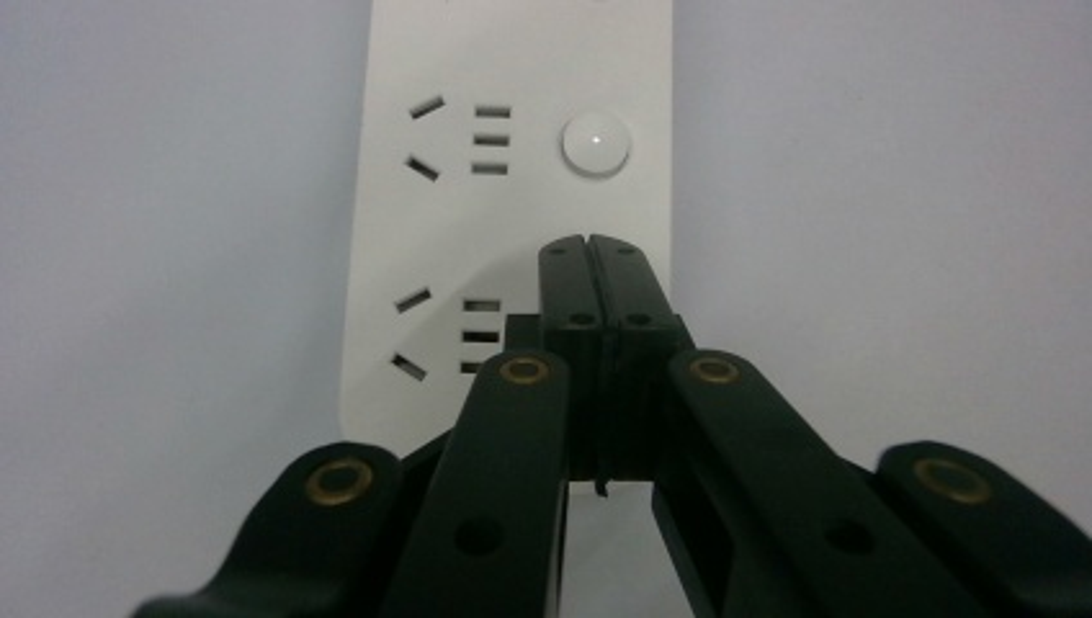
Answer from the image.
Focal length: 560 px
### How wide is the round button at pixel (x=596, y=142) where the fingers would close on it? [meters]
0.015m or so.

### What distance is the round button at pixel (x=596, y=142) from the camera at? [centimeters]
About 12.3cm.

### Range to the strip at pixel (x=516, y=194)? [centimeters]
That's 12.3cm.

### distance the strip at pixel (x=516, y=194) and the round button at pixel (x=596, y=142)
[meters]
Around 0.021m.

